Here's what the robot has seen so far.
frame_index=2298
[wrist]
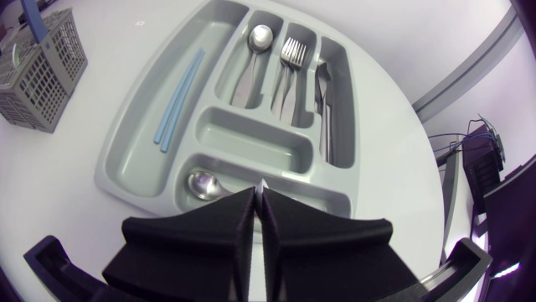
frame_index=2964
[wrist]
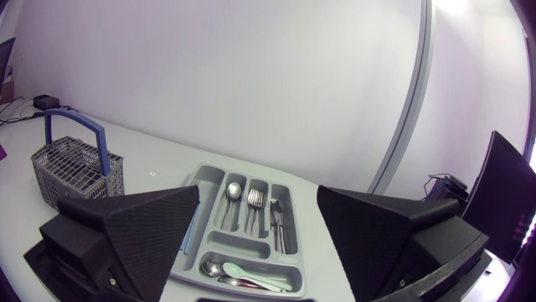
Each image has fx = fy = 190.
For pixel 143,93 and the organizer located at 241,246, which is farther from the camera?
Pixel 143,93
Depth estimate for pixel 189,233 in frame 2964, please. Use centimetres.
35.3 cm
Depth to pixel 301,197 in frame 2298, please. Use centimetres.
21.6 cm
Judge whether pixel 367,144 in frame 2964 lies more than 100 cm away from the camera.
No
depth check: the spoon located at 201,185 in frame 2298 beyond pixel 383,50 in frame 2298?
No
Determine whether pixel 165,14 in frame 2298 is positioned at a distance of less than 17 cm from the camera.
No
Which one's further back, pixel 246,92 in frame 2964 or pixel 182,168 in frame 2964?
Pixel 246,92 in frame 2964
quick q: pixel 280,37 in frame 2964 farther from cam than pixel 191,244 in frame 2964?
Yes
